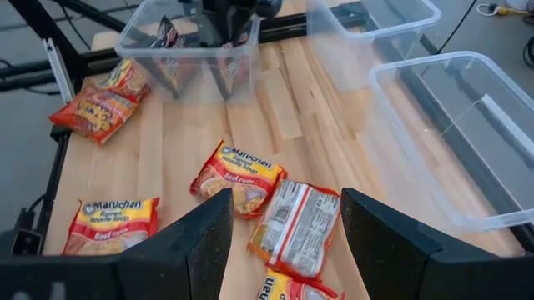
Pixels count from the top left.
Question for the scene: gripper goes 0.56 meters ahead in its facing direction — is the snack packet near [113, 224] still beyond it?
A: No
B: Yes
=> A
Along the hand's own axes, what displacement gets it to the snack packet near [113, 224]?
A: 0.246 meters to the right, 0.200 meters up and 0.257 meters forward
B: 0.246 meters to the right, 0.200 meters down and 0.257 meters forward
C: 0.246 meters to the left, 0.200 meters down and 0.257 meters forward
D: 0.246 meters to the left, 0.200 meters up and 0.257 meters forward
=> C
